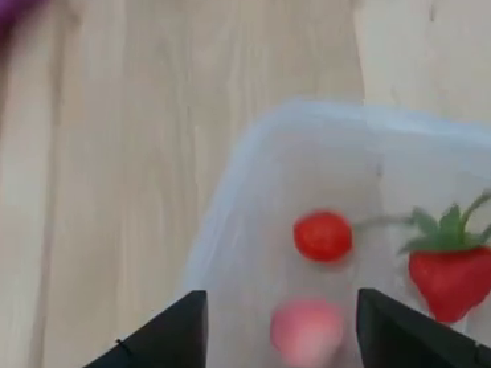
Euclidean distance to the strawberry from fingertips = 80 mm
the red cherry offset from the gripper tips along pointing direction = 73 mm
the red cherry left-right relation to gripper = Right
